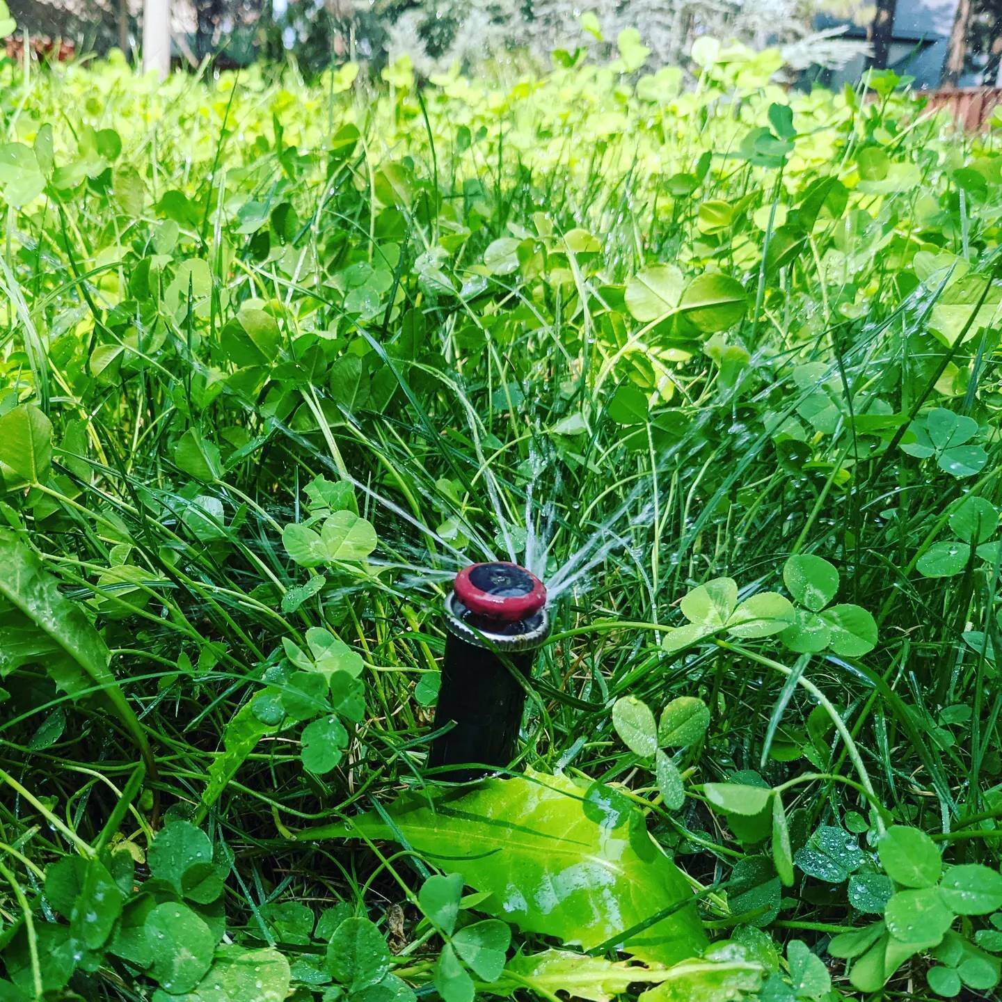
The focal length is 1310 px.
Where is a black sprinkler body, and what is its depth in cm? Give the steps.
Location: (486, 667)
Edge pixels: (464, 780), (506, 563)
Apparent size = sqrt((506 - 464)^2 + (780 - 563)^2) = 221 px
Physical size ≈ 4.7 cm
Distance from the camera = focal length * physical size / apparent size = 1310 * 4.7 / 221 = 27.9 cm
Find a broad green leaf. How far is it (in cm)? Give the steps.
Location: (548, 856)
Edge pixels: (305, 833), (701, 929)
Apparent size = sqrt((701 - 305)^2 + (929 - 833)^2) = 407 px
Physical size ≈ 8.7 cm
Distance from the camera = focal length * physical size / apparent size = 1310 * 8.7 / 407 = 28.0 cm
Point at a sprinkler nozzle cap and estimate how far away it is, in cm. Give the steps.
Location: (500, 590)
Edge pixels: (455, 583), (545, 598)
Apparent size = sqrt((545 - 455)^2 + (598 - 583)^2) = 91 px
Physical size ≈ 1.9 cm
Distance from the camera = focal length * physical size / apparent size = 1310 * 1.9 / 91 = 27.4 cm
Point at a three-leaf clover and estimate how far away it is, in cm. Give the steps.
Location: (662, 737)
Edge pixels: (634, 696), (683, 801)
Apparent size = sqrt((683 - 634)^2 + (801 - 696)^2) = 116 px
Physical size ≈ 2.4 cm
Distance from the camera = focal length * physical size / apparent size = 1310 * 2.4 / 116 = 27.1 cm
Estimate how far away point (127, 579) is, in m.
0.297
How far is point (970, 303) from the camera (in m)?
0.359
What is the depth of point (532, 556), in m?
0.340
